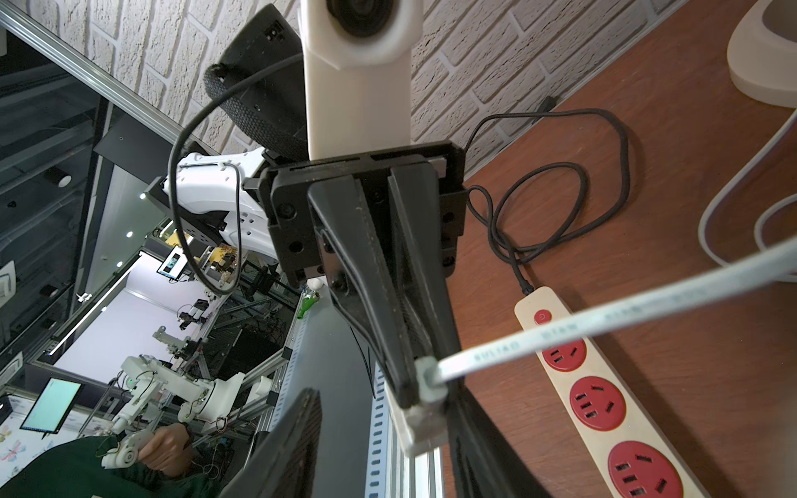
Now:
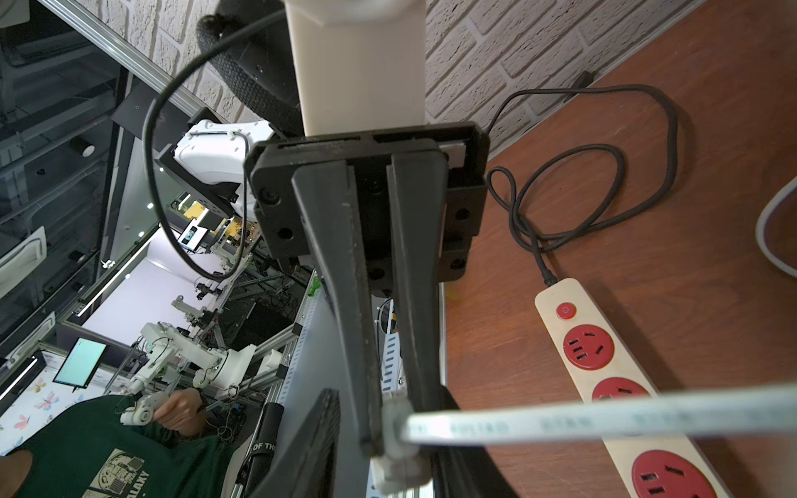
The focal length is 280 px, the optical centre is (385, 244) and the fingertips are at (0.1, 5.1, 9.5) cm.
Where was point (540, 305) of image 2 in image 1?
[520, 313]
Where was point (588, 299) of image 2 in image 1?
[561, 306]
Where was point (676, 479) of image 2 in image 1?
[645, 465]
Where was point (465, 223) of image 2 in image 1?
[452, 225]
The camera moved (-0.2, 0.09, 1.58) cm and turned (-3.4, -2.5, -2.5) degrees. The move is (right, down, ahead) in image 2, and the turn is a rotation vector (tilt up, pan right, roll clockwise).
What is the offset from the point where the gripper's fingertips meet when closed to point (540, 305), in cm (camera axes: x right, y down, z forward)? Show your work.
In image 1: (520, 313)
Lens distortion: small
Corrected for the turn = (520, 313) rotated by (3.4, 2.5, 2.5) degrees = (531, 303)
Shift in x = 531 − 540 = -9 px, too small to triangulate
Depth ≈ 28.8 cm
Right of the camera ≈ 16.0 cm
Down from the camera ≈ 5.8 cm
From the fingertips = (right, down, depth) − fingertips = (16.0, 5.8, 28.8) − (0.1, 5.1, 9.5) = (15.9, 0.7, 19.3) cm
Between the fingers? no
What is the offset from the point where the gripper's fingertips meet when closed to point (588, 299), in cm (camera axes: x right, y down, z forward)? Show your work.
In image 1: (561, 306)
Lens distortion: small
Corrected for the turn = (561, 306) rotated by (3.4, 2.5, 2.5) degrees = (574, 298)
Shift in x = 574 − 588 = -14 px
Pixels from centre = 574 − 385 = 189 px
Depth = (focal length × move right − pixels from centre × move ahead) ÷ shift = (280 × (-0.2) − 189 × 1.58) ÷ (-14) = (-56 − 298.62) ÷ (-14) = -354.62 ÷ (-14) = 25.3 cm
Right of the camera ≈ 18.4 cm
Down from the camera ≈ 4.7 cm
From the fingertips = (right, down, depth) − fingertips = (18.4, 4.7, 25.3) − (0.1, 5.1, 9.5) = (18.3, -0.4, 15.8) cm
Between the fingers? no
